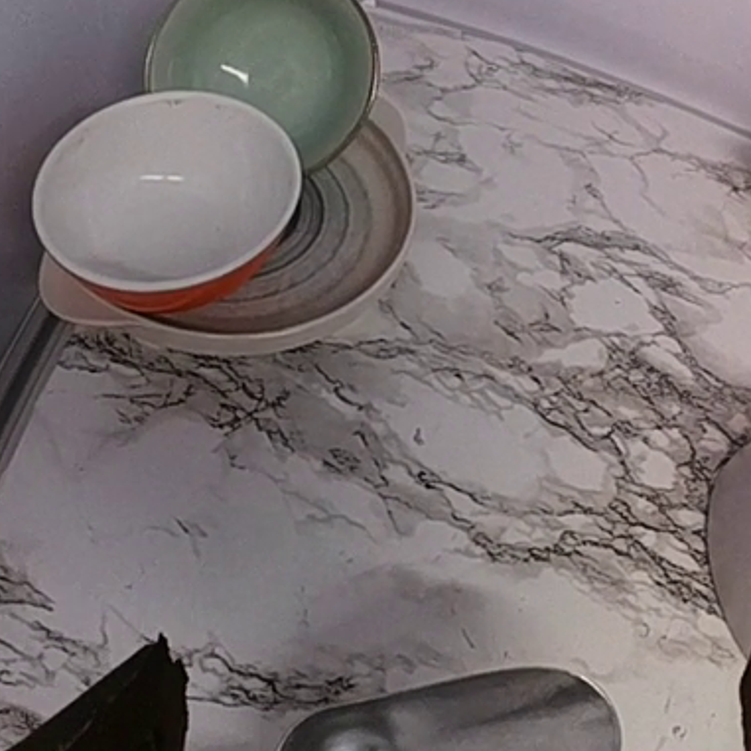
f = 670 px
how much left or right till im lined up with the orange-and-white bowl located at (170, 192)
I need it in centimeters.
13.5 cm to the left

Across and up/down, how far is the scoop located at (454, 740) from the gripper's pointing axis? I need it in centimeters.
0.2 cm to the left, 11.5 cm down

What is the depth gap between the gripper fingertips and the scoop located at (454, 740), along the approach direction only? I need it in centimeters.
Roughly 6.0 cm

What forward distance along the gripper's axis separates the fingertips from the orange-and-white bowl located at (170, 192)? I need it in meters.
Roughly 0.226 m

